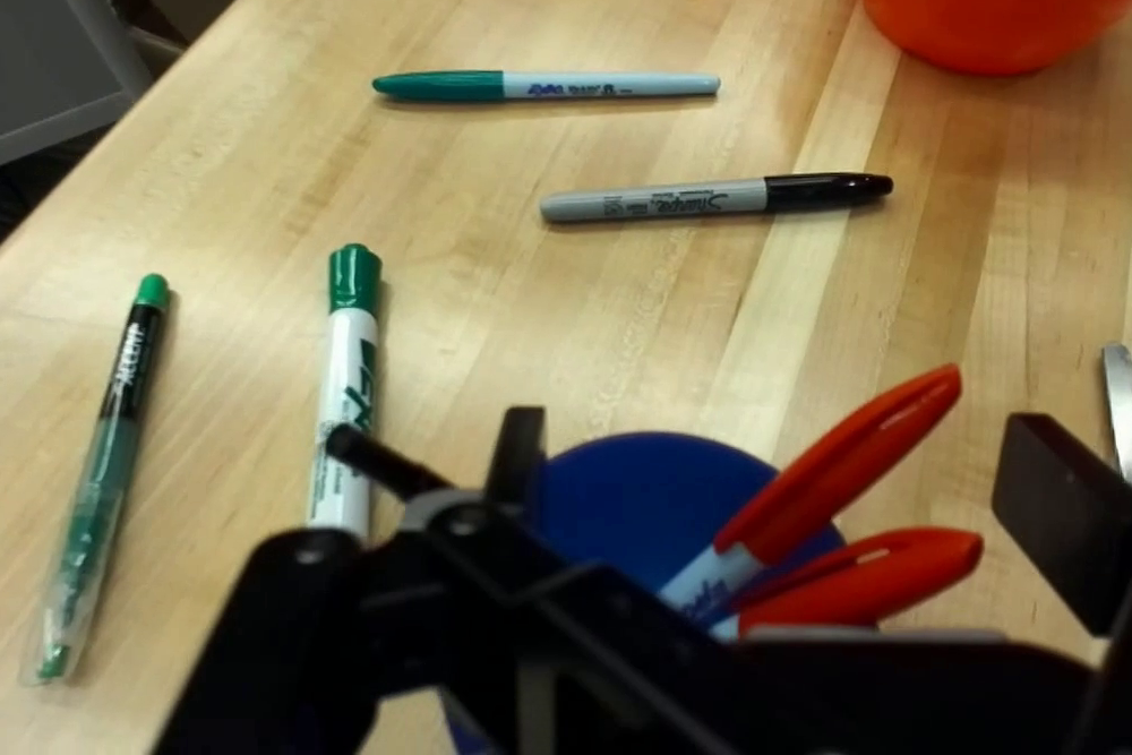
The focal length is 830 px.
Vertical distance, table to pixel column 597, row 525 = 87 mm
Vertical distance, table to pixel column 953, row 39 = 25 mm
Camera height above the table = 258 mm
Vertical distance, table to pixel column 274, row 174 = 0 mm
